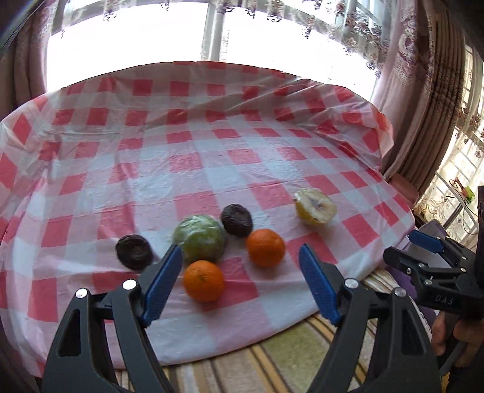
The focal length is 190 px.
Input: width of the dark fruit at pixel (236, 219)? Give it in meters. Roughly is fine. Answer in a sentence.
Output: The span of the dark fruit at pixel (236, 219) from edge to edge is 0.04 m.
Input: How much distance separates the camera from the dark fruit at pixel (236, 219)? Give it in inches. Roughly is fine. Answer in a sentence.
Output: Looking through the camera, the dark fruit at pixel (236, 219) is about 8 in away.
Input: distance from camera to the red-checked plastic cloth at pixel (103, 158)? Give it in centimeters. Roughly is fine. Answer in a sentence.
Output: The red-checked plastic cloth at pixel (103, 158) lies at roughly 30 cm from the camera.
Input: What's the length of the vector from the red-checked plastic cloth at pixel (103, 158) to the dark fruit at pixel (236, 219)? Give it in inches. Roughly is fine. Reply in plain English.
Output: Straight-line distance, the red-checked plastic cloth at pixel (103, 158) to the dark fruit at pixel (236, 219): 12 in.
